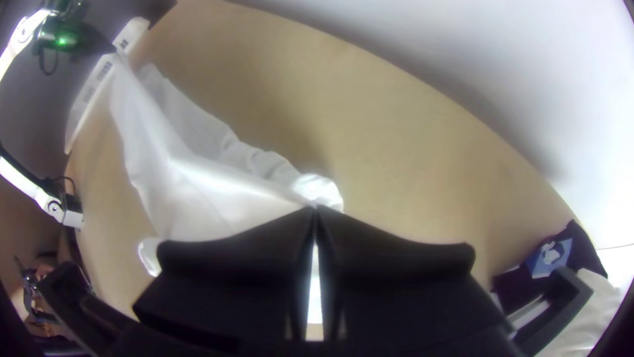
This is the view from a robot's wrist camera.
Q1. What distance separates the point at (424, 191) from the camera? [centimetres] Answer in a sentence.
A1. The distance from the camera to the point at (424, 191) is 23.2 centimeters.

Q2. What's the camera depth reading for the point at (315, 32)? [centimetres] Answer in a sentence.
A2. The scene depth at the point at (315, 32) is 33.1 centimeters.

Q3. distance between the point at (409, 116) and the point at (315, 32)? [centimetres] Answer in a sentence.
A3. The segment joining the point at (409, 116) and the point at (315, 32) has a length of 20.1 centimeters.

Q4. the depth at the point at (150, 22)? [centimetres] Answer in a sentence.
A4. The scene depth at the point at (150, 22) is 50.4 centimeters.

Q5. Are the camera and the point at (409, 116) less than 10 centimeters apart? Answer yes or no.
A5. No.

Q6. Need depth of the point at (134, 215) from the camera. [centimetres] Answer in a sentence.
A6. The camera is separated from the point at (134, 215) by 28.5 centimeters.

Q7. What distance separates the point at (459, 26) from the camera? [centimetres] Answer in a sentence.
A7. The distance between the lens and the point at (459, 26) is 26.0 centimeters.

